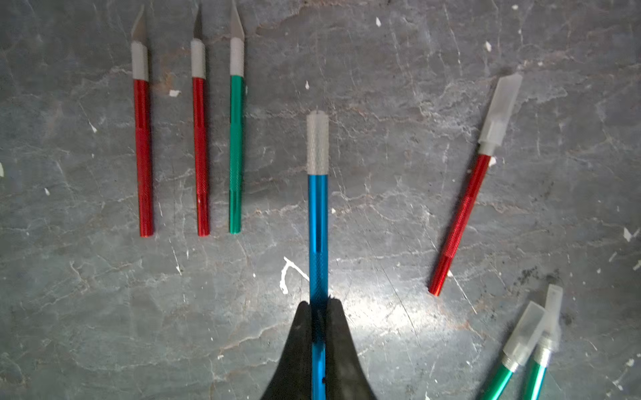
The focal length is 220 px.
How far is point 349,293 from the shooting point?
0.16 metres

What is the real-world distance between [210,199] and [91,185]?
8.0 centimetres

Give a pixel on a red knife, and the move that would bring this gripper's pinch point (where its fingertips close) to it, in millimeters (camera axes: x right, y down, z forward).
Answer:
[461, 222], offset (93, -31, 54)

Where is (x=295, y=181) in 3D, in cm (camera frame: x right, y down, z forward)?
(-1.7, -0.7, 15.2)

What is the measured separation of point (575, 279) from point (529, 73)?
14.0 centimetres

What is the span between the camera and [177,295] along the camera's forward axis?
0.16 m

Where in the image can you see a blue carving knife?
[318, 214]

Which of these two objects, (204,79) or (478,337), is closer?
(204,79)

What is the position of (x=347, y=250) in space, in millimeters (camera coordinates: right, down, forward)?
(19, 39, 157)

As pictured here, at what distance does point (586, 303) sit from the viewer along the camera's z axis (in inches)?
6.41

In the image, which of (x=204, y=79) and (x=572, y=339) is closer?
(x=204, y=79)

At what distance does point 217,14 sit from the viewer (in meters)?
0.14

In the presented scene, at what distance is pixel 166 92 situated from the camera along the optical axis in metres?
0.14

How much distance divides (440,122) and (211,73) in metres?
0.15

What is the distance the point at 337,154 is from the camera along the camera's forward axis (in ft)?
0.49

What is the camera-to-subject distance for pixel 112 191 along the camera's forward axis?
15.1 cm

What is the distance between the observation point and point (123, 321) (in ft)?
0.53

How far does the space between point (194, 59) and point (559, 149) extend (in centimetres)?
24.3
